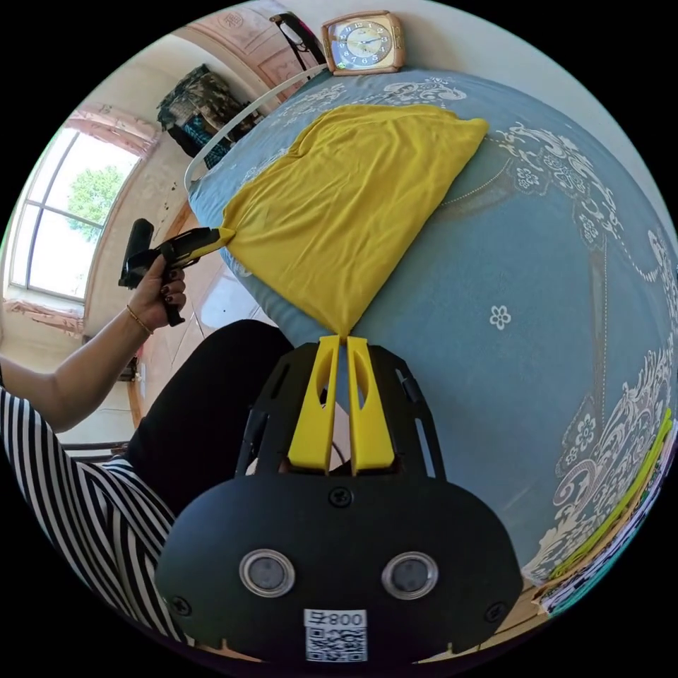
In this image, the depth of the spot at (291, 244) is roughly 20 cm.
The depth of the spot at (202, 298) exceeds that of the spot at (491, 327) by 134 cm.
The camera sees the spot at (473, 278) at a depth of 14 cm.
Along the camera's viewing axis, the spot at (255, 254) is 22 cm out.
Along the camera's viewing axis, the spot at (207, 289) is 145 cm out.
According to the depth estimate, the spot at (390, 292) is 17 cm from the camera.
